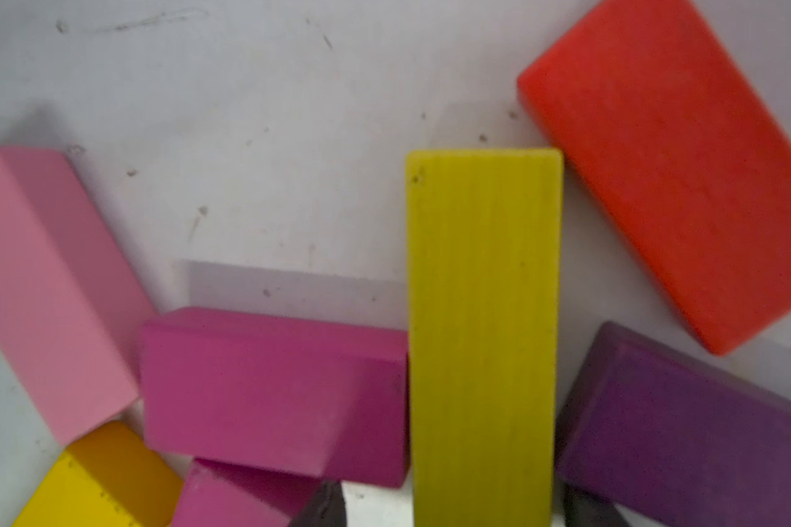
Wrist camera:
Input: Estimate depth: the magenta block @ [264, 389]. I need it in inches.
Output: 3.5
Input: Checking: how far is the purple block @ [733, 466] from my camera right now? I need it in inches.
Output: 3.1
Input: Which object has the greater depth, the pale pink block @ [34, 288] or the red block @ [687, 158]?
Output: pale pink block
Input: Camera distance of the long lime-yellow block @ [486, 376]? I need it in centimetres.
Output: 7.9
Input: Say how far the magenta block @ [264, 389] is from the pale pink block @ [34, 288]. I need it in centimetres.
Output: 5.8
